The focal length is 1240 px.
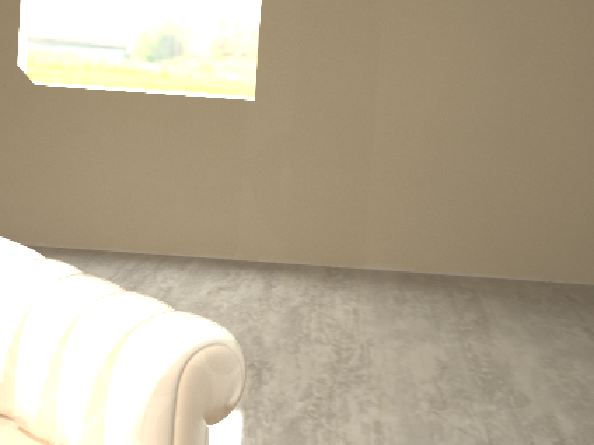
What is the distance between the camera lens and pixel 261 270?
4538mm

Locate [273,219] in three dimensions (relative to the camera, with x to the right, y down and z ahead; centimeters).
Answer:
(-9, -1, 468)

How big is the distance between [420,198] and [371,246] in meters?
0.26

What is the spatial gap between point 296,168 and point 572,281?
1.12 metres

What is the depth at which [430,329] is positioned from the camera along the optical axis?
3.85 m

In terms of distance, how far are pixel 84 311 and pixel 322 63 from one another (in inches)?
121

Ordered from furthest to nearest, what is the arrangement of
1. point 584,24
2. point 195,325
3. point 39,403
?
1. point 584,24
2. point 39,403
3. point 195,325

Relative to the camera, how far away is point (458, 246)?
15.4 ft

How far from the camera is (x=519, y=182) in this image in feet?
15.3

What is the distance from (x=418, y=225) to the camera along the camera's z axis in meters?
4.68

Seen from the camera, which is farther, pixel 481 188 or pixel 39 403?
pixel 481 188

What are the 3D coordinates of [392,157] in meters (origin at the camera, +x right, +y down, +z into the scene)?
(0.36, -0.24, 4.64)

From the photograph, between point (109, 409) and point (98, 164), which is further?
point (98, 164)

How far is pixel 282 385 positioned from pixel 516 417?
580 mm

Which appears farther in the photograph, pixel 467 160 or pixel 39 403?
pixel 467 160

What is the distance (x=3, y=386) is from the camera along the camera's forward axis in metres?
1.73

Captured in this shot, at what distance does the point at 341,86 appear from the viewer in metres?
4.59

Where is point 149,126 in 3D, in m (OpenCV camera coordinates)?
(-0.55, -0.36, 4.62)

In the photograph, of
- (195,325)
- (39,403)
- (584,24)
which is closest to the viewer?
(195,325)

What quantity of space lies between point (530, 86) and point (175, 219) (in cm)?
141

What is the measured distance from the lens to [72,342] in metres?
1.59

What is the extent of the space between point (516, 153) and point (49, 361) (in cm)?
324

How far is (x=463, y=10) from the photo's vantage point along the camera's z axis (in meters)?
4.54
